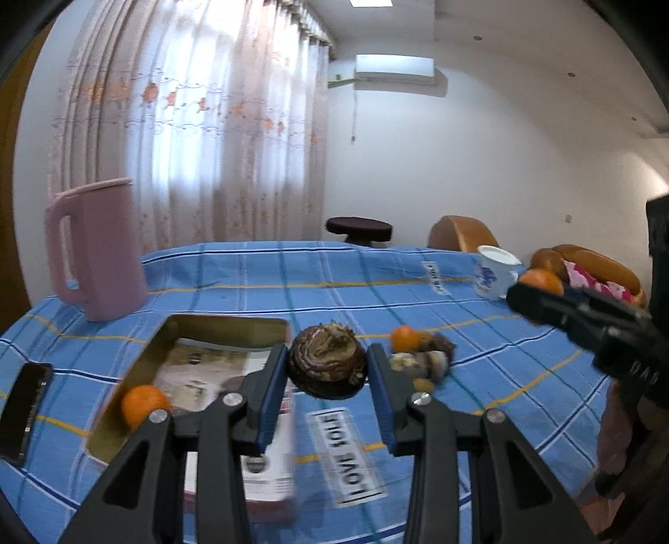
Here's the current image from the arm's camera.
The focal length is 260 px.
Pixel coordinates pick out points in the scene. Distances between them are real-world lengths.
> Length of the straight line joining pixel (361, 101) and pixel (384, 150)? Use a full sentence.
Taking depth into account, pixel (361, 101) and pixel (384, 150) are 0.62 meters apart.
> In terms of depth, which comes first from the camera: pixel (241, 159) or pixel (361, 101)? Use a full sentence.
Of the two, pixel (241, 159) and pixel (361, 101), the one nearest the camera is pixel (241, 159).
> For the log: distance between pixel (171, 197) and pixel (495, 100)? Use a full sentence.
The actual distance between pixel (171, 197) and pixel (495, 100) is close to 3.02 meters.
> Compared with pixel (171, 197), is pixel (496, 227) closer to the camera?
No
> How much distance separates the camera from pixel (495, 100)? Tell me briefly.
Along the camera's viewing axis, pixel (495, 100) is 1.69 meters out.
